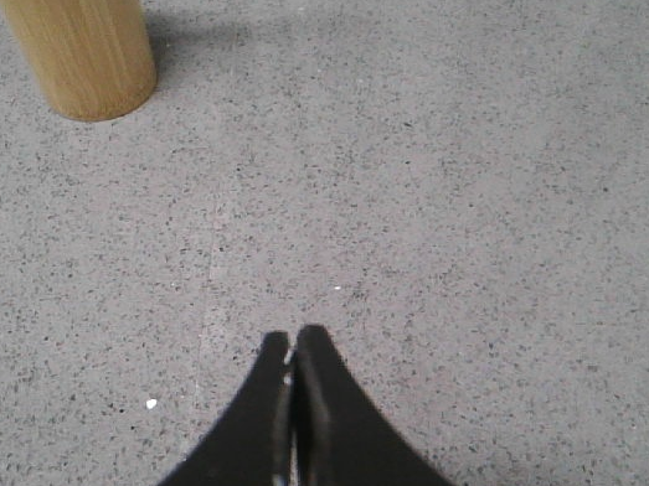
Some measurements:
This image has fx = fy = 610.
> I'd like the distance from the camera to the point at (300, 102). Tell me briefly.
Close to 16.5 inches.
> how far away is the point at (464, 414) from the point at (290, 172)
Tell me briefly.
About 6.8 inches apart.
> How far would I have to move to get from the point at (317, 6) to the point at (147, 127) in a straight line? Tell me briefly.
Roughly 7.0 inches.
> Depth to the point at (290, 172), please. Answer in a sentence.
I'd estimate 15.0 inches.
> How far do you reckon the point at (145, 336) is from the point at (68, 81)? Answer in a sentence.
It comes to 6.7 inches.
